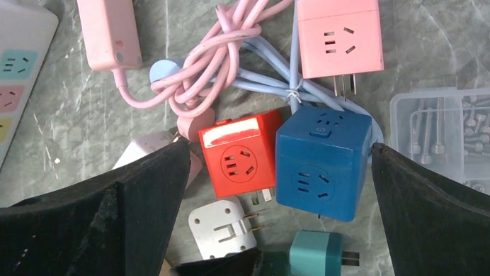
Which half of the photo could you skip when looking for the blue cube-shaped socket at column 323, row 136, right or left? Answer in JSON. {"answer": "left"}
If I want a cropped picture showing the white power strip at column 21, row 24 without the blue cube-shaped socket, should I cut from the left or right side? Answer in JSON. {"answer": "right"}
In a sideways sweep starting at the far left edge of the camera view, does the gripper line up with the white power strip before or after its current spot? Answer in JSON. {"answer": "before"}
